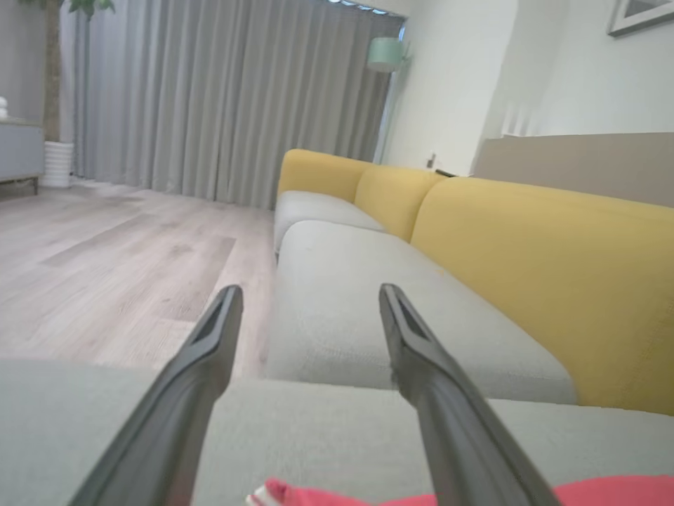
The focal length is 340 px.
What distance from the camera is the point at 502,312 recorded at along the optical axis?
3.211 ft

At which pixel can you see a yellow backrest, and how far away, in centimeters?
(562, 267), 83.2 centimeters

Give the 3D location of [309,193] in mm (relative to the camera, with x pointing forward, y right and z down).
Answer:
(2505, -200, -431)

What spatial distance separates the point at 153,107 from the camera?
3.18 meters

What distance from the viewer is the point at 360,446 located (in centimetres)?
31.3

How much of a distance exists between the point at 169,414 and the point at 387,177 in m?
2.20

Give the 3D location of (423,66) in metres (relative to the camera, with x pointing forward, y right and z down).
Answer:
(2.745, 0.666, -1.443)

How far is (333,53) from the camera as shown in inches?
131.85

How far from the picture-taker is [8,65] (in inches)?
85.14

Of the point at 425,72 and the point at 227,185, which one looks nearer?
the point at 425,72

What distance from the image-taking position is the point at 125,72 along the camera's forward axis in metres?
3.06

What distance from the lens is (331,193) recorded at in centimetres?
281.3

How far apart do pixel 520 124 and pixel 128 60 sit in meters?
3.32

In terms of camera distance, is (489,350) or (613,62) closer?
(489,350)

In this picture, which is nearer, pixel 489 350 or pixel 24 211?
pixel 489 350

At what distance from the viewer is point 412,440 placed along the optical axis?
338mm

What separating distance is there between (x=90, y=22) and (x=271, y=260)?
115.98 inches

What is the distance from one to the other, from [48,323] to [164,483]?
1.25 meters
